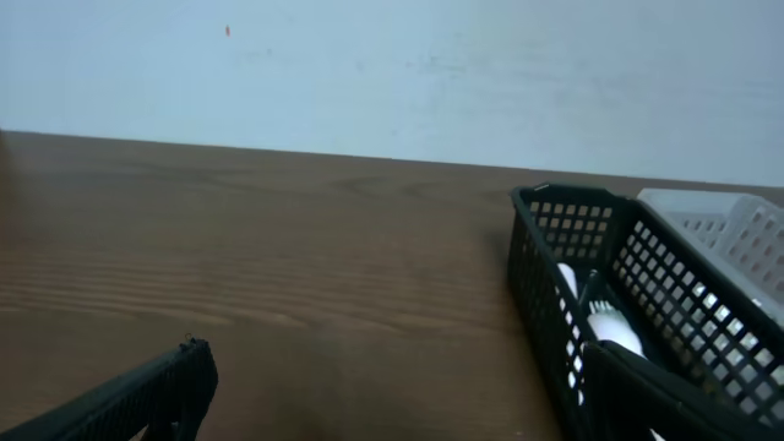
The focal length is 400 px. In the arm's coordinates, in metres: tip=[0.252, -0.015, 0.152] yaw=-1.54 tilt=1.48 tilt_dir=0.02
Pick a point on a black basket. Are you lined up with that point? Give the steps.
Black basket: at (712, 341)
Going straight down, the gripper lands: below the image
Error right in the image ≈ 0.233 m
Error up in the image ≈ 0.127 m
Image right, in the arm's axes = (cos(yaw), sin(yaw)) = (cos(-1.54), sin(-1.54)) = (0.031, -1.000)
Image up, in the arm's axes = (-sin(yaw), cos(yaw)) = (1.000, 0.031)
Move = error right · image right + error up · image up = 0.233 · (0.031, -1.000) + 0.127 · (1.000, 0.031) = (0.134, -0.229) m
New position = tip + move = (0.252, -0.015) + (0.134, -0.229) = (0.386, -0.244) m
Length of the move = √(0.134² + (-0.229)²) = 0.265 m
Lined up (within 0.02 m)? 0.265 ≥ 0.02, so no
